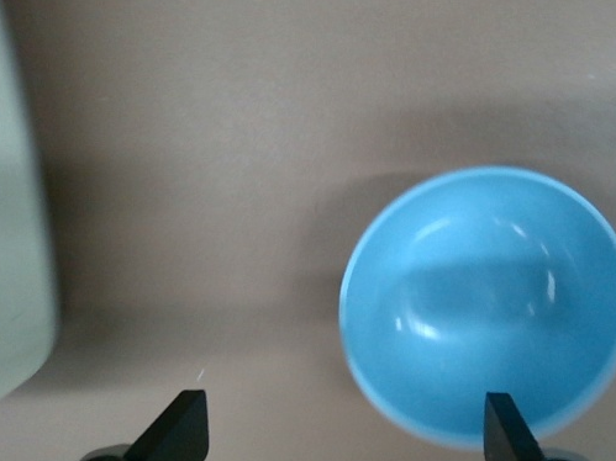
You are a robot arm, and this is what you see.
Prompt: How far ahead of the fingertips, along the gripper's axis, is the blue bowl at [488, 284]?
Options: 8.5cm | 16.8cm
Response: 8.5cm

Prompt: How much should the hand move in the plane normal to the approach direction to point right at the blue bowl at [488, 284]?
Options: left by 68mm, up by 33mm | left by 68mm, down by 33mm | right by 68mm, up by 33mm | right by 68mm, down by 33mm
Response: right by 68mm, up by 33mm

